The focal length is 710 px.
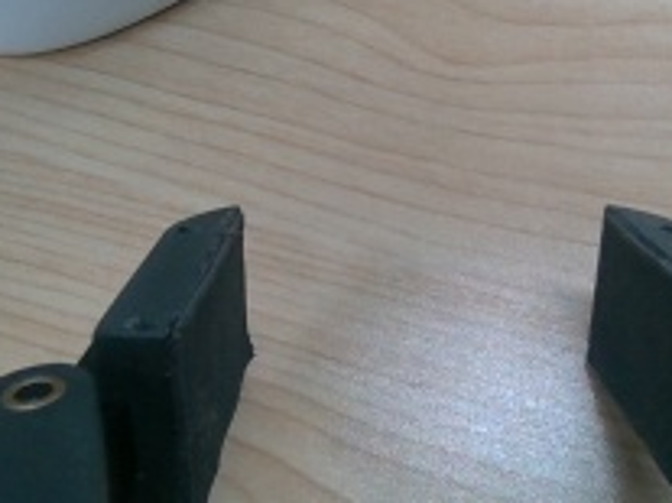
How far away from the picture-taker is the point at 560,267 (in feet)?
0.379

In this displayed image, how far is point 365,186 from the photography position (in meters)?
0.131

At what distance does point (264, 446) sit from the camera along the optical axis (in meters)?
0.110

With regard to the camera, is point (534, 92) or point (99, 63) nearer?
point (534, 92)

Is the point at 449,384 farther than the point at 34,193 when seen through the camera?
No

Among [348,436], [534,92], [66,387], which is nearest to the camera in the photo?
[66,387]

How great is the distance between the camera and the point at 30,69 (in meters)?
0.165

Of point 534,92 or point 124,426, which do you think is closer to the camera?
point 124,426

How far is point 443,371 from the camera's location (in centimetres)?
11.1

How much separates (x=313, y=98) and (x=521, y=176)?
0.046 metres

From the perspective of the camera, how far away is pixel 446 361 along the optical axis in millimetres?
111

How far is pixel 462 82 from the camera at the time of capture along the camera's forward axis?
0.139m

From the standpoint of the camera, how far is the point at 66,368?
6.9 centimetres

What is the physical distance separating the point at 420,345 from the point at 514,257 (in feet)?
0.072

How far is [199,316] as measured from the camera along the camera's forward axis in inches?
2.94

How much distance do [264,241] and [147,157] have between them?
0.034 m

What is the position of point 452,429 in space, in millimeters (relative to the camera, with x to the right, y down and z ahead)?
(18, 27, 106)

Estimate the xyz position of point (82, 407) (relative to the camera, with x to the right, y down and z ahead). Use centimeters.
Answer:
(-2.2, 1.4, 6.4)

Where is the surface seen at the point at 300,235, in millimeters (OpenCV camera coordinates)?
(-6, -3, 128)

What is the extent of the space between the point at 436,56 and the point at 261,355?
0.071 metres

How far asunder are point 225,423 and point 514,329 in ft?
0.162

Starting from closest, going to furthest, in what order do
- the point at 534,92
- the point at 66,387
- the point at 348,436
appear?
the point at 66,387
the point at 348,436
the point at 534,92

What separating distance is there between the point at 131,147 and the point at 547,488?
0.335 feet
